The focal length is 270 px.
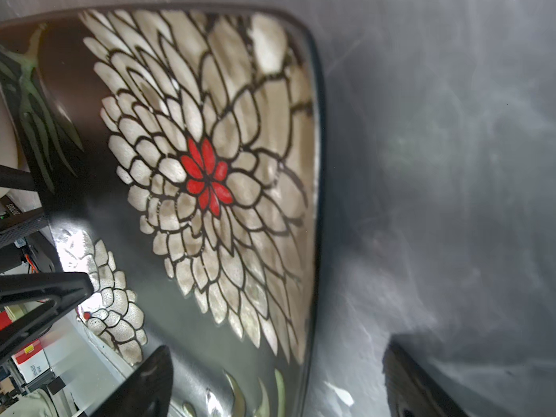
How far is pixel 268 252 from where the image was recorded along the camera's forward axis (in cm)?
9.9

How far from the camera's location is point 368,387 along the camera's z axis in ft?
0.349

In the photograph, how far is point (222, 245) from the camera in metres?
0.111

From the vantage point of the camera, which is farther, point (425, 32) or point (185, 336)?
point (185, 336)

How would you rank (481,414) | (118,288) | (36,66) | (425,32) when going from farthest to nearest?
(118,288)
(36,66)
(481,414)
(425,32)

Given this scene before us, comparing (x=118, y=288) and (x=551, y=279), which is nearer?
(x=551, y=279)

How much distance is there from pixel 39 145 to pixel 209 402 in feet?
0.575

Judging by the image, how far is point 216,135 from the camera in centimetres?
9.2

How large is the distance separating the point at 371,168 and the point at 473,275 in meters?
0.038

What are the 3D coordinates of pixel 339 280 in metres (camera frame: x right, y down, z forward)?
(0.022, 0.024, 0.097)

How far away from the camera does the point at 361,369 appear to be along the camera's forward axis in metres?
0.106

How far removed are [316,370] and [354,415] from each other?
0.91 inches

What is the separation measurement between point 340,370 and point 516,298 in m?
0.070

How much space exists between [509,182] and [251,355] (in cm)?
11.5

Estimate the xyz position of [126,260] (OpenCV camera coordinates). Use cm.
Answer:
(-9.0, 2.9, 15.9)

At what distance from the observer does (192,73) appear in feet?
0.282

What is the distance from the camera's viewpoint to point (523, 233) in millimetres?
63

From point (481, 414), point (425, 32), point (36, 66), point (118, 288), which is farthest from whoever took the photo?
point (118, 288)

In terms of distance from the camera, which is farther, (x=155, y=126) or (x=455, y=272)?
(x=155, y=126)

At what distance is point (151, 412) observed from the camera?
8.1 centimetres

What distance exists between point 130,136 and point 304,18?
0.087 m

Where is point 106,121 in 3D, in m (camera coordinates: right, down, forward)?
(-0.079, -0.038, 0.122)

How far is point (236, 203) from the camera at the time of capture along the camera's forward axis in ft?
0.323
